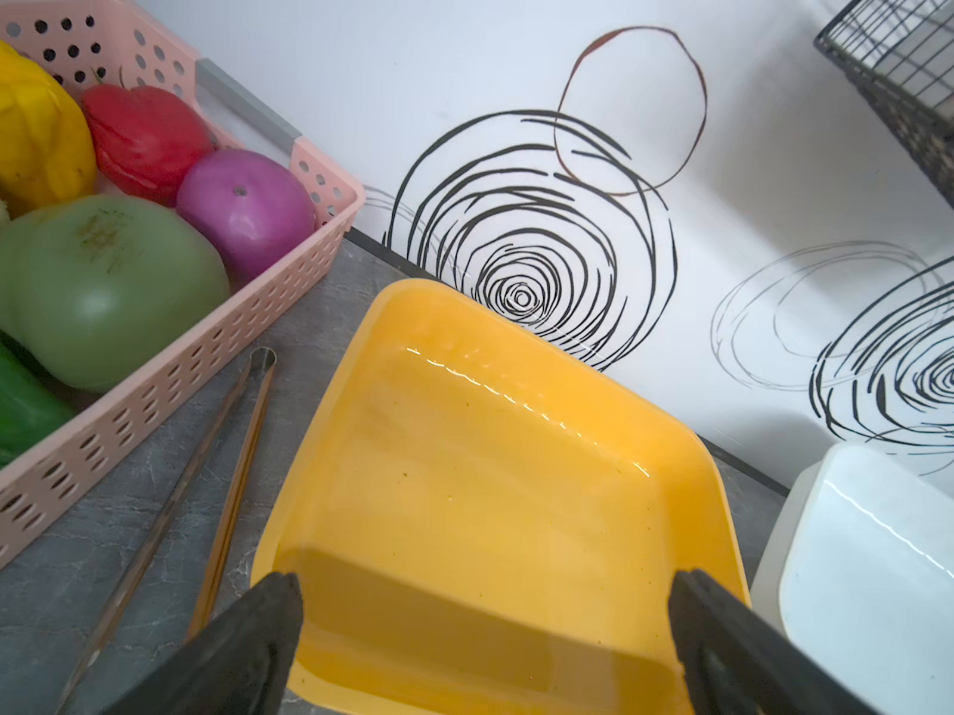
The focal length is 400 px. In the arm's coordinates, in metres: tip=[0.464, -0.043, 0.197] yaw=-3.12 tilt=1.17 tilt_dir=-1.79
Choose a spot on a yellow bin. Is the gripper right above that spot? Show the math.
Yellow bin: pixel (496, 507)
Going straight down, the gripper lands at: (317, 640)
Gap right in the picture: about 0.120 m
Gap up in the picture: about 0.087 m
Picture right, in the arm's axes = (cos(yaw), sin(yaw)) = (cos(-3.12), sin(-3.12)) = (-1.000, -0.022)
Picture up, in the arm's axes = (-sin(yaw), cos(yaw)) = (0.022, -1.000)
Move = gap right * picture right + gap up * picture up = 0.120 * (-1.000, -0.022) + 0.087 * (0.022, -1.000) = (-0.118, -0.090) m
Target = tip + move = (0.464, -0.043) + (-0.118, -0.090) = (0.346, -0.133) m
Distance to move = sqrt((-0.118)^2 + (-0.090)^2) = 0.148 m
Lined up (within 0.02 m)? 0.148 >= 0.02, so no
